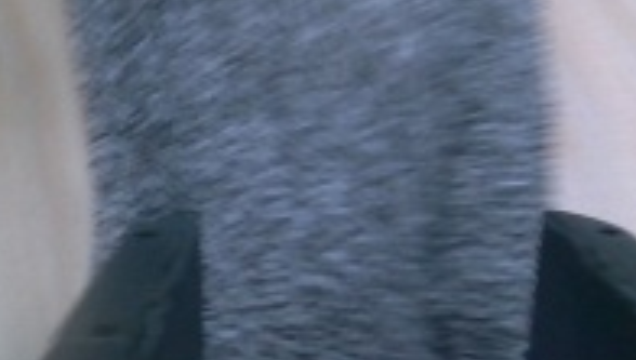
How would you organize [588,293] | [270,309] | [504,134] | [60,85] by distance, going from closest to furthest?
[588,293], [270,309], [504,134], [60,85]

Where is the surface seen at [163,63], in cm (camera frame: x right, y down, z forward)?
(-3.8, -2.9, 17.7)

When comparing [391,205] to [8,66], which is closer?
[391,205]

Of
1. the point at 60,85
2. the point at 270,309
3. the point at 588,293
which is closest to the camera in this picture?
the point at 588,293

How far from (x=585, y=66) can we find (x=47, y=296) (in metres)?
0.14

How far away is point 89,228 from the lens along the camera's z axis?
166mm

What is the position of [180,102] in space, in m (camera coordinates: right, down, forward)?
(-0.033, -0.019, 0.172)

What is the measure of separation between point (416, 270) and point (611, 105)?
6.7 centimetres

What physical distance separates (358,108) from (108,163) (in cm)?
6.1

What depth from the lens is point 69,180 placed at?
17.3 cm

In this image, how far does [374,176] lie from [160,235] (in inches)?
3.00

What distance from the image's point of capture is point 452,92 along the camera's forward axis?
17.3 cm

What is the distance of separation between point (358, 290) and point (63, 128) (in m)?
0.09

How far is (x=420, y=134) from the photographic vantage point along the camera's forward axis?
0.548ft

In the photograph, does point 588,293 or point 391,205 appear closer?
point 588,293

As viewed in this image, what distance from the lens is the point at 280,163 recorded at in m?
0.16

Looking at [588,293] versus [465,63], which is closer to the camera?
[588,293]

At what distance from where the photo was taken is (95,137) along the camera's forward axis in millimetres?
171

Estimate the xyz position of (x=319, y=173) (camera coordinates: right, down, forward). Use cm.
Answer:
(0.0, -0.1, 16.2)

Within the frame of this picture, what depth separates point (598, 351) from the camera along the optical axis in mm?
81

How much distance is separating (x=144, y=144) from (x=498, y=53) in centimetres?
8.9

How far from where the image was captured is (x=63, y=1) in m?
0.20

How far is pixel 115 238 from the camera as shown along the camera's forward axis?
0.16m
